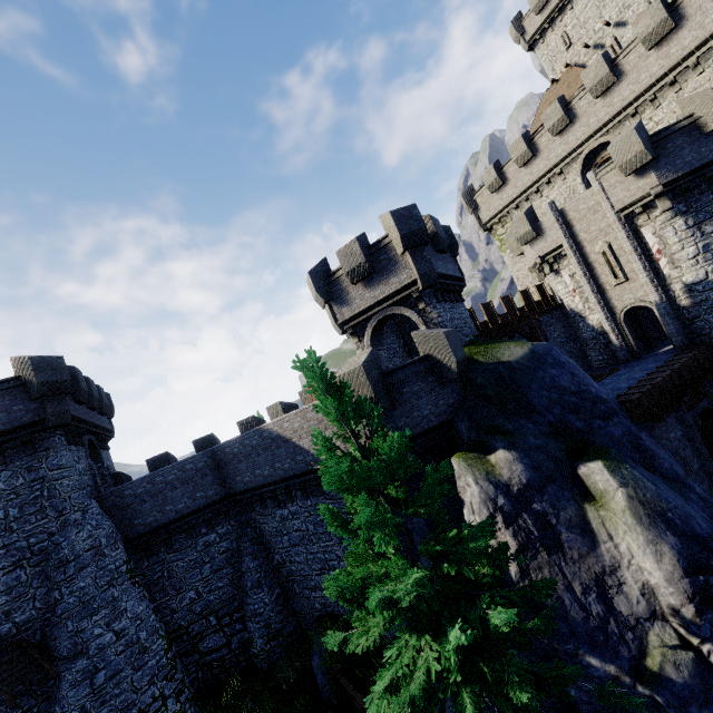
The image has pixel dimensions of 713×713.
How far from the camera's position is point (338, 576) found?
26.0 ft

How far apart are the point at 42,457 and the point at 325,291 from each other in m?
14.6

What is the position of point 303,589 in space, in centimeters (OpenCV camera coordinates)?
(-254, 1121, 1712)

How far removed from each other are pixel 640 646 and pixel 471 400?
7.70 meters

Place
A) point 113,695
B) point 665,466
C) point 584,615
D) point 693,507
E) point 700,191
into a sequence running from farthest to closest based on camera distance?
point 700,191, point 113,695, point 665,466, point 693,507, point 584,615

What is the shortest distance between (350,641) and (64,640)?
43.5 feet

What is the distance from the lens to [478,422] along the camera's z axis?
1284 cm

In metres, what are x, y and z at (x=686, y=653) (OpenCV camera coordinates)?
(8.02, 7.21, 8.66)

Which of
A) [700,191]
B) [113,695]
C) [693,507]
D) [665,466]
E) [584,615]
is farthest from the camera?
[700,191]

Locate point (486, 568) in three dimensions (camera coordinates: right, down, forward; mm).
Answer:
(3103, 5074, 8523)

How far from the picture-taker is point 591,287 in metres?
22.4

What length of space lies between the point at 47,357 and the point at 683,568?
23.9 m

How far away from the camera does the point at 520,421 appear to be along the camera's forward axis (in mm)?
12578

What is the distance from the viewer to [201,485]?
18.2 m

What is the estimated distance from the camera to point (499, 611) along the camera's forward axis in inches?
238

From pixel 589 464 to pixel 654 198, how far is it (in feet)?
52.9

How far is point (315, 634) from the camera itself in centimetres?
1581

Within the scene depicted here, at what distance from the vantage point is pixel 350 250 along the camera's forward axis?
17.0 meters

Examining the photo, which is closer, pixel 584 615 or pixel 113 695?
pixel 584 615

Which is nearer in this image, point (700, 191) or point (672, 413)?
point (672, 413)

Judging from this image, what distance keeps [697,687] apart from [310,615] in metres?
14.2

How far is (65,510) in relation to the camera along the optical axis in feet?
50.0

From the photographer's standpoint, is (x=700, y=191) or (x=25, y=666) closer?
(x=25, y=666)
